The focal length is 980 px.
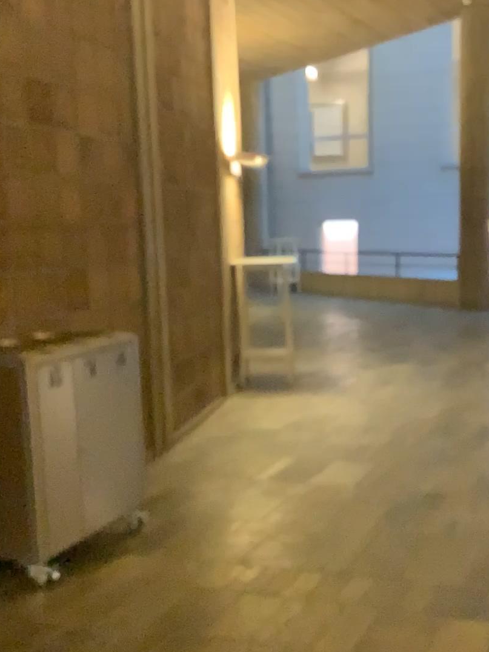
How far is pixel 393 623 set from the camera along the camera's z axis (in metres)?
3.65

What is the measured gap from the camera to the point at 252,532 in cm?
474

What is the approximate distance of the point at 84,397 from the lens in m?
4.65

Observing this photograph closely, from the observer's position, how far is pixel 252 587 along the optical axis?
4.07m

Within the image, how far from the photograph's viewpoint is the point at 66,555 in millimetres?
4574

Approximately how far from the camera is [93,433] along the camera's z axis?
4.72 meters
